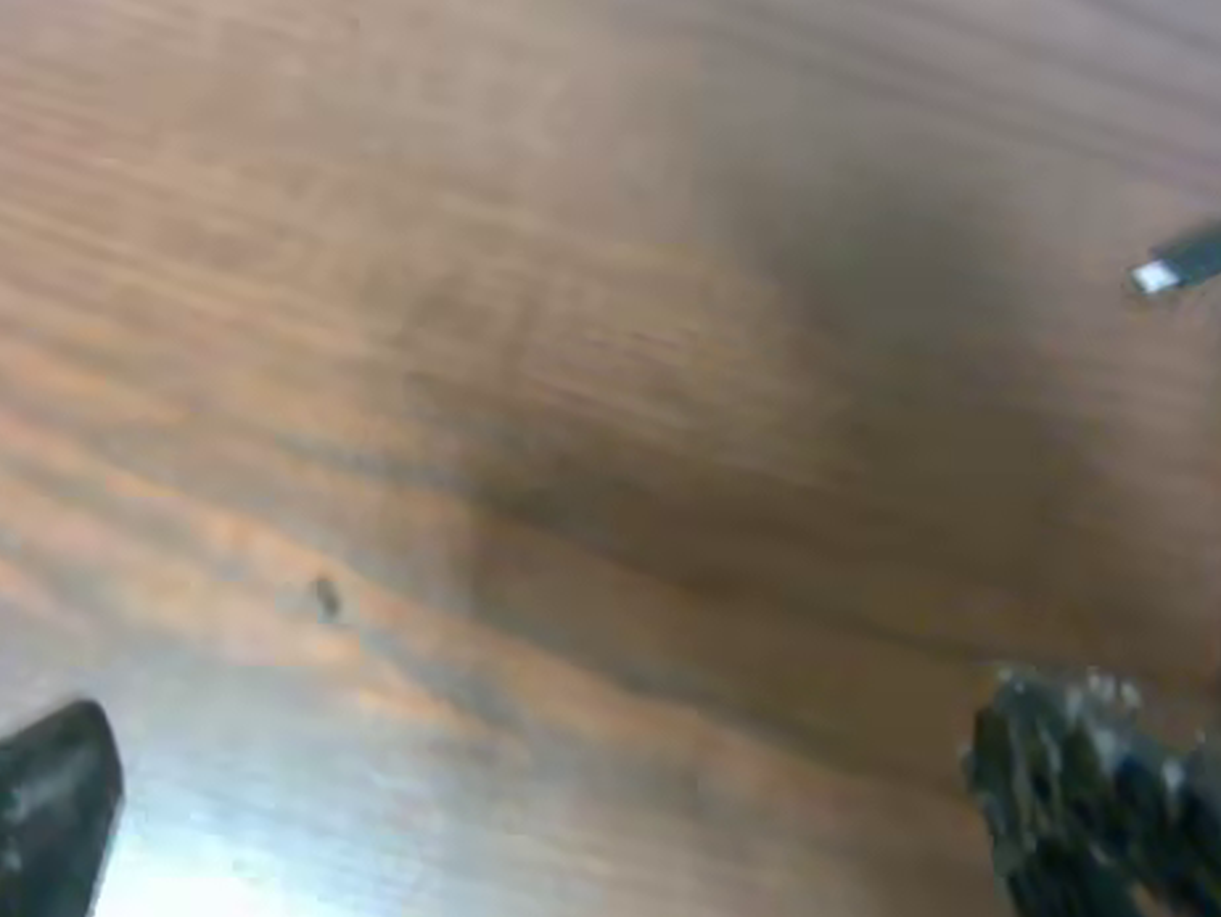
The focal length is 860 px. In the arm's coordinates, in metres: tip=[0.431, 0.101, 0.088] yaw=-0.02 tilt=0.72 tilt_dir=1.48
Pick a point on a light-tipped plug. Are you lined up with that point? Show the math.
Light-tipped plug: at (1190, 262)
Spot straight below the gripper: (496, 745)
Gap right in the image ≈ 0.178 m
Gap up in the image ≈ 0.120 m
Image right, in the arm's axes = (cos(yaw), sin(yaw)) = (cos(-0.02), sin(-0.02)) = (1.000, -0.020)
Image up, in the arm's axes = (-sin(yaw), cos(yaw)) = (0.020, 1.000)
Move = gap right × image right + gap up × image up = 0.178 × (1.000, -0.020) + 0.120 × (0.020, 1.000) = (0.180, 0.116) m
Goal = tip + move = (0.431, 0.101) + (0.180, 0.116) = (0.611, 0.217) m
Distance to move = √(0.180² + 0.116²) = 0.214 m
Lined up (within 0.02 m)? 0.214 ≥ 0.02, so no
